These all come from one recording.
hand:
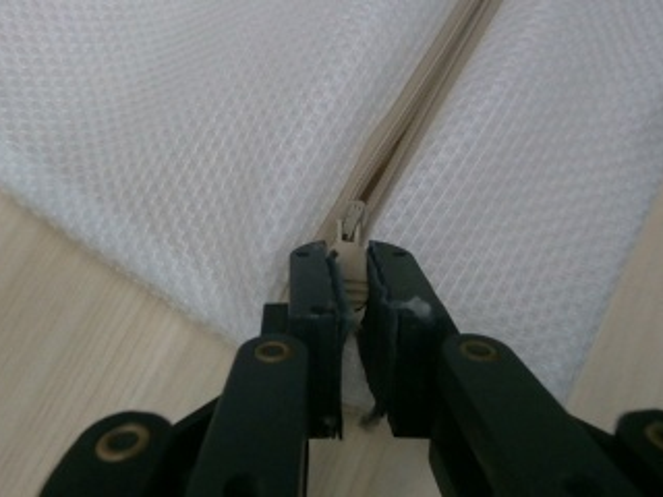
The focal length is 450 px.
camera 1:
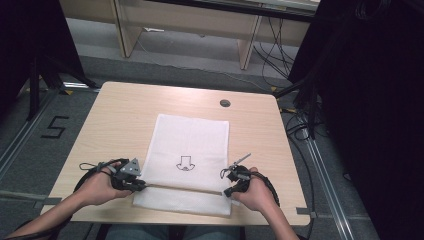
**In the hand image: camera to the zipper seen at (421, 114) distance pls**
14.2 cm

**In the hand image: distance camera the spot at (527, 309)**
12.7 cm

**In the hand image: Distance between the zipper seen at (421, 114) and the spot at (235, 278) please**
7.8 cm

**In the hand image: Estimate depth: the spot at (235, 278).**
11.2 cm

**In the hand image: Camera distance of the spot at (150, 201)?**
13.0 cm

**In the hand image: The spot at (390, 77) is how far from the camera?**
14.4 cm

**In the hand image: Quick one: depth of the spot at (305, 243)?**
11.4 cm

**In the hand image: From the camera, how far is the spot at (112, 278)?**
12.4 cm

